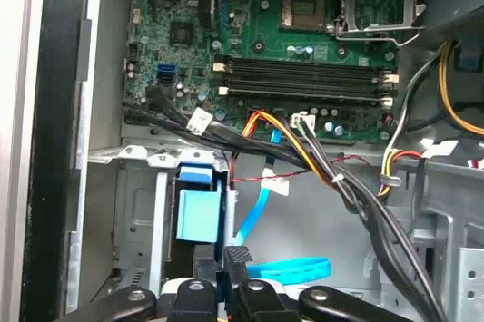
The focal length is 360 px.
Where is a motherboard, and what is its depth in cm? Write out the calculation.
Position in the image: (278, 8)
Edges: (133, 0), (417, 26)
Size in the image = sqrt((417 - 133)**2 + (26 - 0)**2) = 285 px
Actual size ~ 24.9 cm
Distance from the camera = focal length * actual size / size in the image = 360 * 24.9 / 285 = 31.5 cm
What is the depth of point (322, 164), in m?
0.276
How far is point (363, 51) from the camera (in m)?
0.326
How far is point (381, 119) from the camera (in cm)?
32.7
